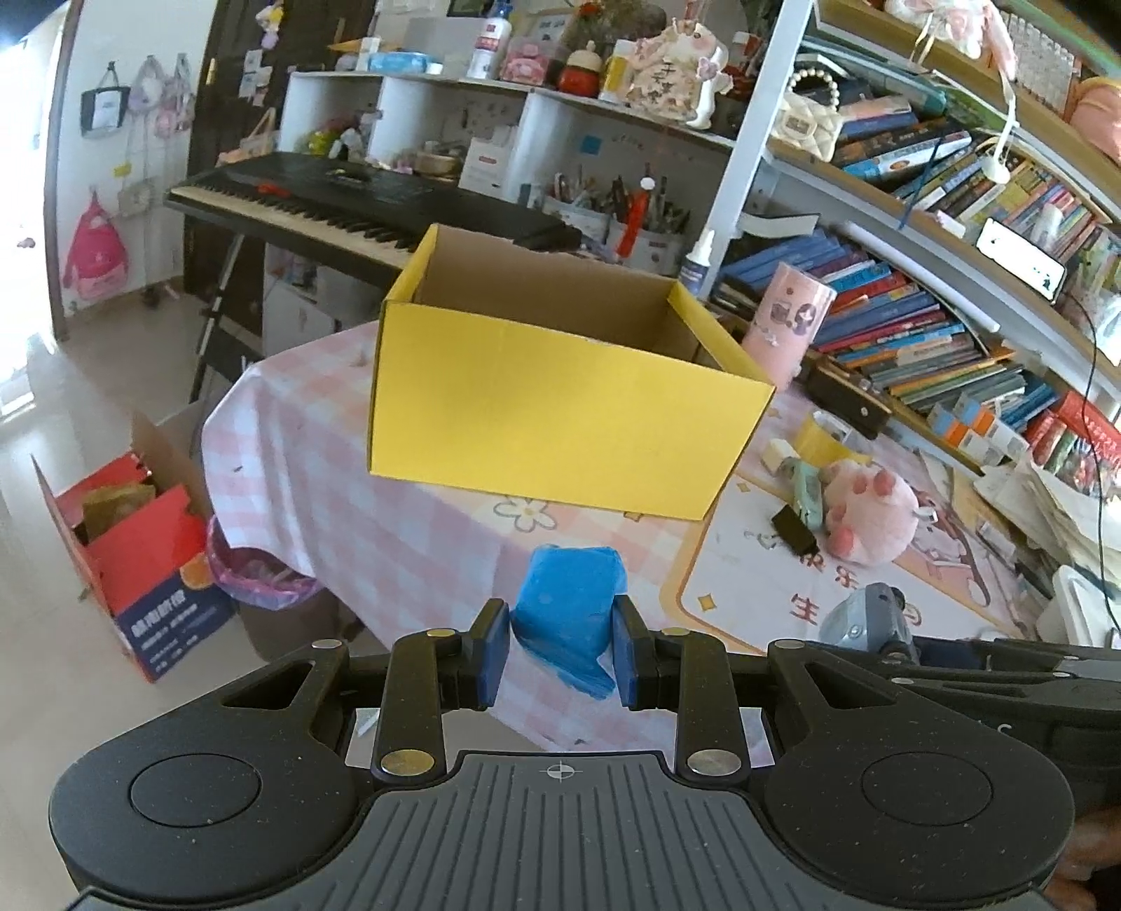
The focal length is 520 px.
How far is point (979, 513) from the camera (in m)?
0.573
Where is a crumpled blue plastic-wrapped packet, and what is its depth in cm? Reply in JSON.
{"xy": [572, 610], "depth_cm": 13.9}
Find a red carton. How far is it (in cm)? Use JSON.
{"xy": [141, 553], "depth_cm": 69.4}
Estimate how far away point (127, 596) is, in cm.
65.7
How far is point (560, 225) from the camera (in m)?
0.817
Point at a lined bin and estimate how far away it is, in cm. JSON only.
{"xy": [258, 581], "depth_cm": 70.3}
